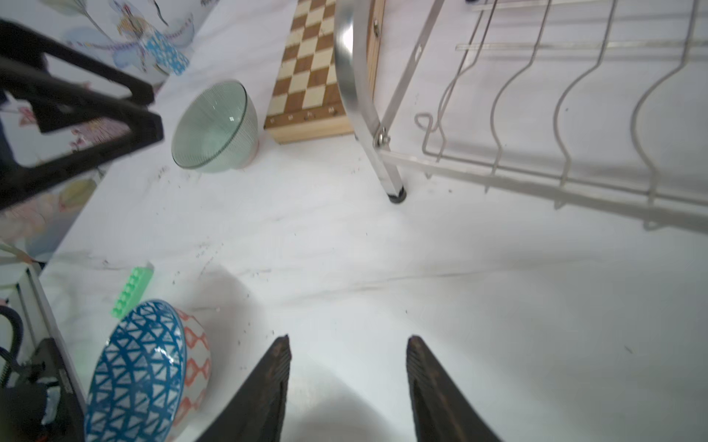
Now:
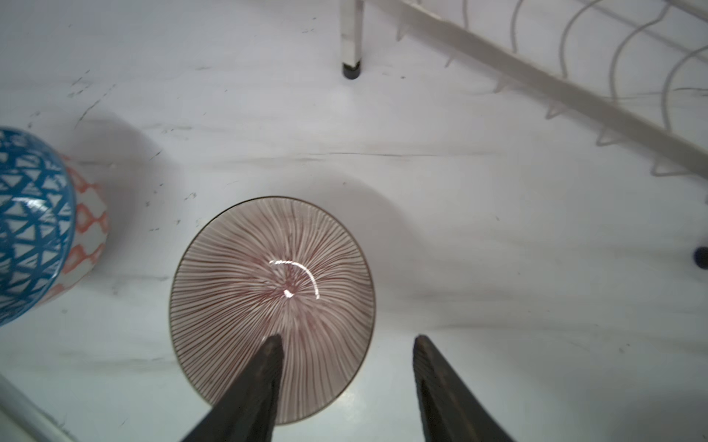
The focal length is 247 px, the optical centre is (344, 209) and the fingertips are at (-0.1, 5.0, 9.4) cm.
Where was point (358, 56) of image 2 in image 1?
[400, 185]
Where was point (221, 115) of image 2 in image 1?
[293, 255]
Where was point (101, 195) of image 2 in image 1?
[206, 343]
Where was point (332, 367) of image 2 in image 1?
out of view
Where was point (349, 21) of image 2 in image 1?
[382, 170]
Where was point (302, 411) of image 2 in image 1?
out of view
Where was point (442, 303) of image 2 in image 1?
out of view
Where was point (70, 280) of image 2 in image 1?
[178, 430]
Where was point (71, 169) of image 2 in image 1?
[187, 328]
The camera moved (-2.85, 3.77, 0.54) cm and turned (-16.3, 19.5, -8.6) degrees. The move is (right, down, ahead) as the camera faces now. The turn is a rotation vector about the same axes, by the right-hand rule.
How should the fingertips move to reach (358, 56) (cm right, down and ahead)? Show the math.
In image 1: (400, 185)
Lens distortion: small, but non-square pixels can throw off triangulation
Depth ≈ 19.1 cm
Right of the camera ≈ 1.1 cm
Down from the camera ≈ -11.1 cm
From the fingertips = (right, down, depth) - fingertips = (1.1, -11.1, 19.1) - (-0.1, 5.0, 9.4) = (1.2, -16.1, 9.7) cm
Between the fingers? no
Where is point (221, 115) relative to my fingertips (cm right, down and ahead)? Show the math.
In image 1: (293, 255)
Lens distortion: small, but non-square pixels can throw off triangulation
Depth ≈ 21.3 cm
Right of the camera ≈ -10.6 cm
Down from the camera ≈ -7.6 cm
From the fingertips = (right, down, depth) - fingertips = (-10.6, -7.6, 21.3) - (-0.1, 5.0, 9.4) = (-10.5, -12.6, 11.9) cm
Between the fingers? no
